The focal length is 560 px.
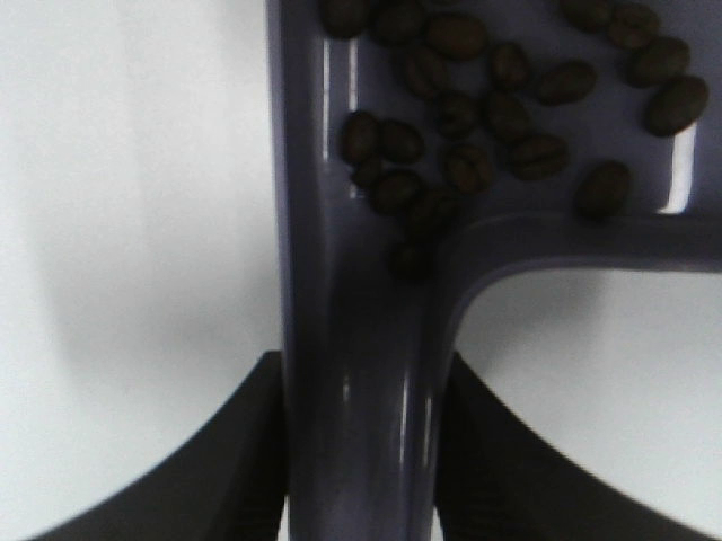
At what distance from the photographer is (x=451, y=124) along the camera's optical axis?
0.342ft

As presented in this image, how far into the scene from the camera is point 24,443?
5.23 inches

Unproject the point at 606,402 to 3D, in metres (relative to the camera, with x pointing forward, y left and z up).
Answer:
(0.120, -0.053, -0.034)

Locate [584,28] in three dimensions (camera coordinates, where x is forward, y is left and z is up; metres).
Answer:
(0.100, -0.040, 0.039)

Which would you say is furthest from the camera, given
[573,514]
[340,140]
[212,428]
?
[340,140]

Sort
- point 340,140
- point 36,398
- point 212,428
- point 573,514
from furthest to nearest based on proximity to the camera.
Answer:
1. point 36,398
2. point 340,140
3. point 212,428
4. point 573,514

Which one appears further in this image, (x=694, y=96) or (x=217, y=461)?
(x=694, y=96)

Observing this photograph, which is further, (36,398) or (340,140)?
(36,398)

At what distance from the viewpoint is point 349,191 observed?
11.0 cm

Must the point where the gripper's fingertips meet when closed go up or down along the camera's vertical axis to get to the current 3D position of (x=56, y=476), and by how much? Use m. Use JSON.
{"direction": "down", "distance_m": 0.024}

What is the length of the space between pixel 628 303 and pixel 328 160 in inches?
2.62

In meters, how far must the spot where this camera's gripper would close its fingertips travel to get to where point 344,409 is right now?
0.006

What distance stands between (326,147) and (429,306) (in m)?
0.04

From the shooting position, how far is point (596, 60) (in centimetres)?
10.2

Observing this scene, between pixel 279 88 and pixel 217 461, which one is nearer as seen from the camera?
pixel 217 461

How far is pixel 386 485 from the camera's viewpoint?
129 millimetres

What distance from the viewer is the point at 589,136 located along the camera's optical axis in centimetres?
10.7

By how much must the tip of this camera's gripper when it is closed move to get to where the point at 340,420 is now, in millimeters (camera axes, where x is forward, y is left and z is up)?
(3, 4, -7)

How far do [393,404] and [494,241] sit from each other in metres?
0.04

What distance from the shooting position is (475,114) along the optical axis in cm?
10.4

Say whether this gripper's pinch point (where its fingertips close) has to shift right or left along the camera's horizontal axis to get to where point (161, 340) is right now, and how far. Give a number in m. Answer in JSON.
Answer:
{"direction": "left", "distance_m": 0.042}

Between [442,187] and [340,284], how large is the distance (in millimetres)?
29

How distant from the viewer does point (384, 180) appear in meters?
0.11

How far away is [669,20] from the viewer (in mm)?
99

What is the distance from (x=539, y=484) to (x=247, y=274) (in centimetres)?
6.8

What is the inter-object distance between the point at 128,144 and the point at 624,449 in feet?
0.40

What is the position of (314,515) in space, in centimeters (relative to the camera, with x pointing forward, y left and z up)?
(13.0, 1.0, -6.3)
